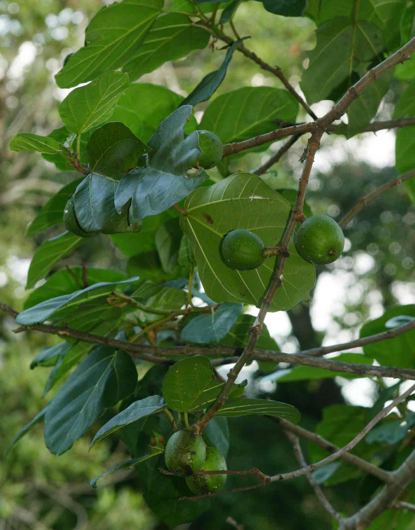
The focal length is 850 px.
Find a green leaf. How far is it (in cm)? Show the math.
Location: (255, 218)
Edges: (209, 186), (285, 309)
Span in the image = sqrt((285 - 209)**2 + (309 - 186)**2) = 145 px
Actual span ~ 12.4 cm
Distance from the camera = focal length * actual span / span in the image = 850 * 12.4 / 145 = 72.7 cm
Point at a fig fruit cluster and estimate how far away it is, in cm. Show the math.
Location: (194, 461)
Edges: (170, 436), (222, 489)
Span in the image = sqrt((222 - 170)**2 + (489 - 436)**2) = 74 px
Actual span ~ 5.4 cm
Distance from the camera = focal length * actual span / span in the image = 850 * 5.4 / 74 = 62.0 cm
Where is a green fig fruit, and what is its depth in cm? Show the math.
Location: (319, 240)
Edges: (300, 227), (340, 254)
Span in the image = sqrt((340 - 300)**2 + (254 - 227)**2) = 48 px
Actual span ~ 3.8 cm
Distance from the camera = focal length * actual span / span in the image = 850 * 3.8 / 48 = 67.3 cm
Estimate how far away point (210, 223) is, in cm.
73.8
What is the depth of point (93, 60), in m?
0.87
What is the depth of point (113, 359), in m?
0.83
